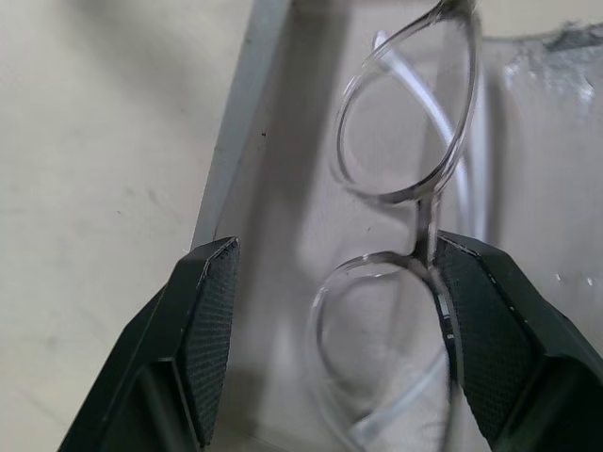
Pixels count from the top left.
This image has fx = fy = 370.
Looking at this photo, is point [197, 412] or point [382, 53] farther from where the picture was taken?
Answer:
point [382, 53]
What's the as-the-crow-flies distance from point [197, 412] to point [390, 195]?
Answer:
3.1 inches
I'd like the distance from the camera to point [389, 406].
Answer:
4.2 inches
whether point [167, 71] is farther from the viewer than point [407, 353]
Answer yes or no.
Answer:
yes
